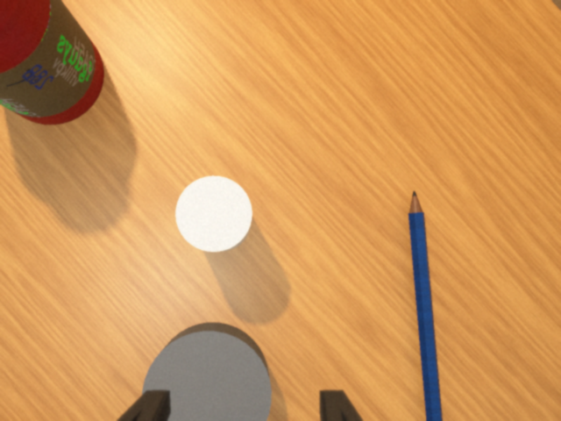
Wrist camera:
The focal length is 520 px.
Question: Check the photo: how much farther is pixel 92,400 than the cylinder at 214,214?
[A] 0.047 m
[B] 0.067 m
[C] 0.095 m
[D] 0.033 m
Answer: A

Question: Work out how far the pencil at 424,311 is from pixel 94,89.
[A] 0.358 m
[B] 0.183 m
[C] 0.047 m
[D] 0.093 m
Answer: B

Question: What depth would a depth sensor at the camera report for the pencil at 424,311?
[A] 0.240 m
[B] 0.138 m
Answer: A

